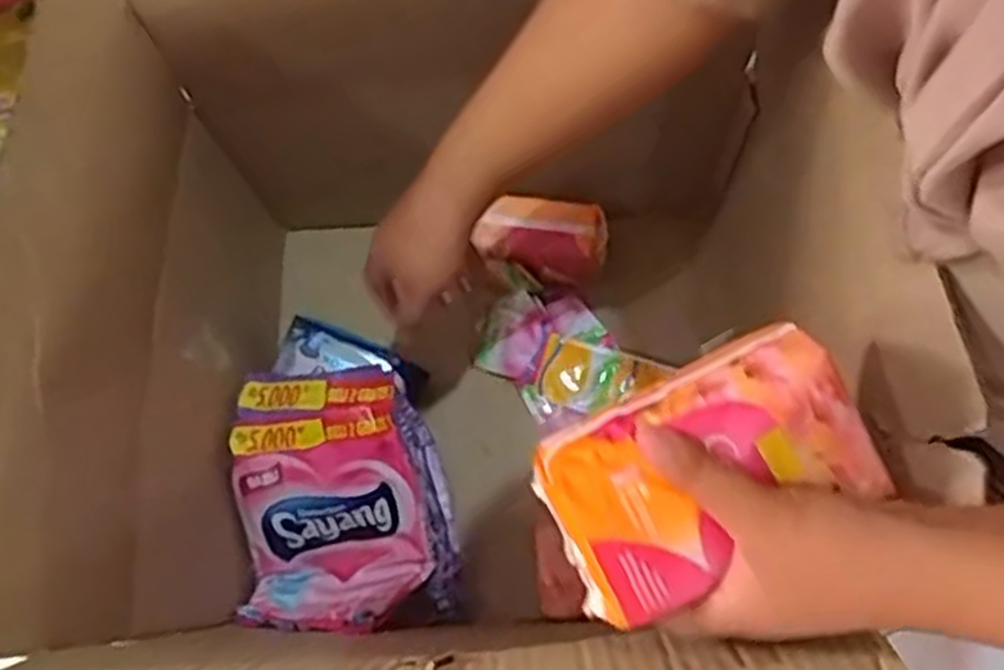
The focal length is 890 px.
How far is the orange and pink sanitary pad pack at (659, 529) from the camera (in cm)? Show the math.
Opposite edges: (564, 555), (853, 403)
Physical span ~ 13.9 cm
Span in pixels = sqrt((853 - 564)**2 + (555 - 403)**2) = 327 px
Depth = focal length * physical span / span in pixels = 890 * 13.9 / 327 = 37.8 cm
